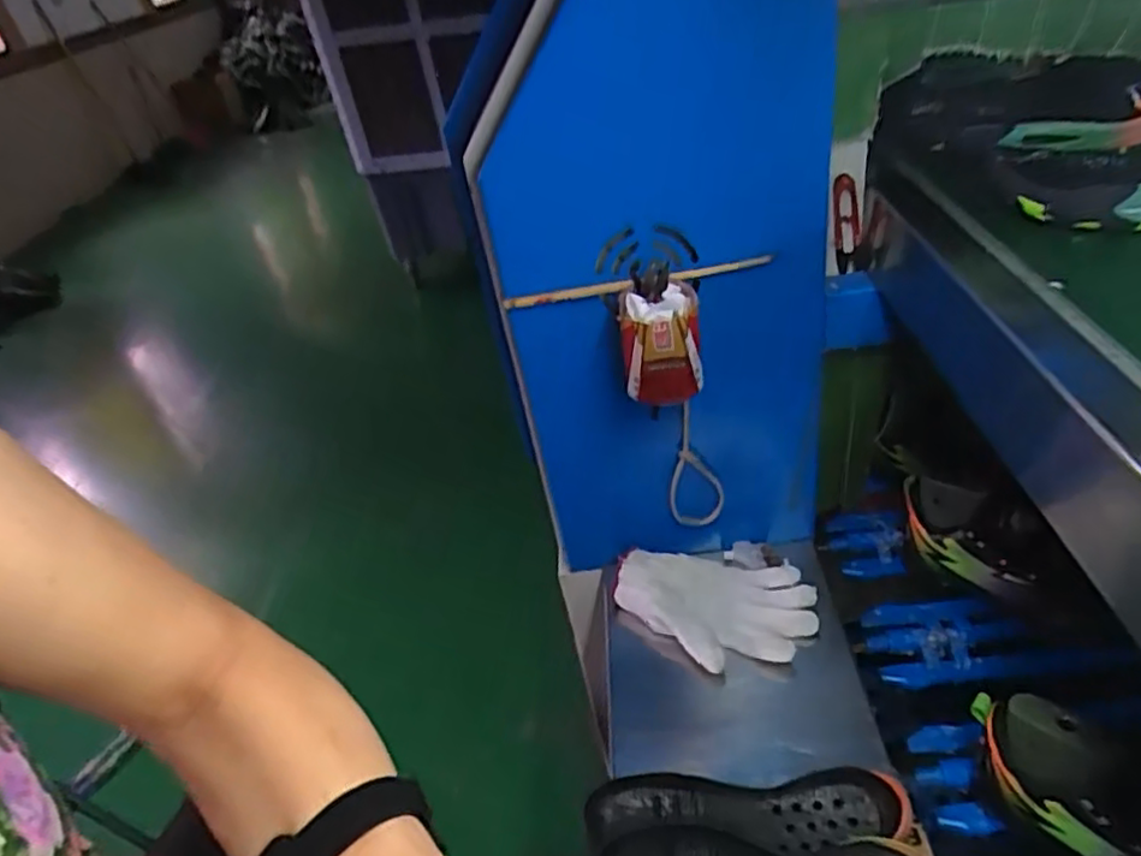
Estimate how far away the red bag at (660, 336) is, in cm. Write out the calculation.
Edge pixels: (669, 280), (682, 404)
True span ~ 10.6 cm
Apparent span = sqrt((682 - 669)**2 + (404 - 280)**2) = 125 px
Focal length ~ 750 px
Depth = focal length * true span / apparent span = 750 * 10.6 / 125 = 63.6 cm
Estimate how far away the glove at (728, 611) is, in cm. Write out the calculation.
Edge pixels: (614, 601), (819, 622)
True span ~ 20.7 cm
Apparent span = sqrt((819 - 614)**2 + (622 - 601)**2) = 206 px
Depth = focal length * true span / apparent span = 750 * 20.7 / 206 = 75.4 cm
